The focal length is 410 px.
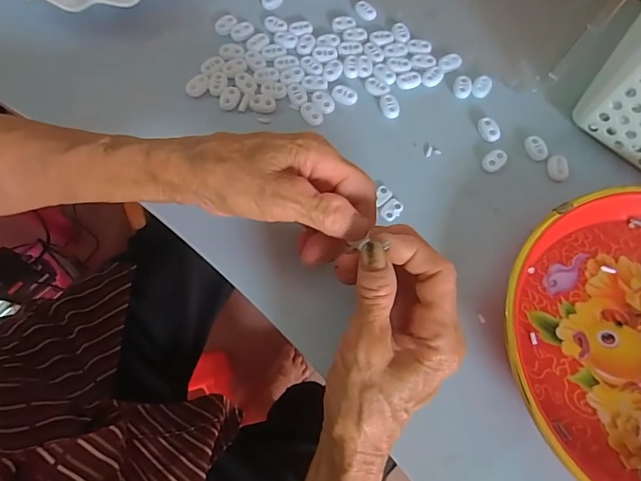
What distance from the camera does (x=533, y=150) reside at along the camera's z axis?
13.23 inches

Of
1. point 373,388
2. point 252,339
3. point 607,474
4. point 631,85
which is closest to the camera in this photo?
point 373,388

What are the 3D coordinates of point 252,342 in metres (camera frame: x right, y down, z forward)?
(-0.161, 0.244, 0.971)

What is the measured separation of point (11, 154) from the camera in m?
0.245

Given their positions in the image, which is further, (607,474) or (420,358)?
(607,474)

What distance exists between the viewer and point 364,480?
8.42 inches

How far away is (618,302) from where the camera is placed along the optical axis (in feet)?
0.953

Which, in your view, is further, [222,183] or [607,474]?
[607,474]

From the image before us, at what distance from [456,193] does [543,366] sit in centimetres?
13.8

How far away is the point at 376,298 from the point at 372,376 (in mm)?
40

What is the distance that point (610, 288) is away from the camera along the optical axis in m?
0.294

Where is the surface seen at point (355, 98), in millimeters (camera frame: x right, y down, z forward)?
(30, -122, 351)

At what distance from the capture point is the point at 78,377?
1.255 ft

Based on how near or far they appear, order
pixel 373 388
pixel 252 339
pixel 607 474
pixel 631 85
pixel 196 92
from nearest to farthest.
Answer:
pixel 373 388 < pixel 607 474 < pixel 631 85 < pixel 196 92 < pixel 252 339

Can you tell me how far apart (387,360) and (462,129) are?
22.2 centimetres

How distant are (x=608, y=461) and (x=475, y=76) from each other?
30.2 cm

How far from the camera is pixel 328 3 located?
0.392 m

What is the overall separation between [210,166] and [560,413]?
265mm

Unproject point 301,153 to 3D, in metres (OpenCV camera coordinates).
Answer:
(-0.011, -0.050, 0.233)

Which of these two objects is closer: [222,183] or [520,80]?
[222,183]

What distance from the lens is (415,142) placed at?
340 mm

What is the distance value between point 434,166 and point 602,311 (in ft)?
0.517

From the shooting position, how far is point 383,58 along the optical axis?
364mm
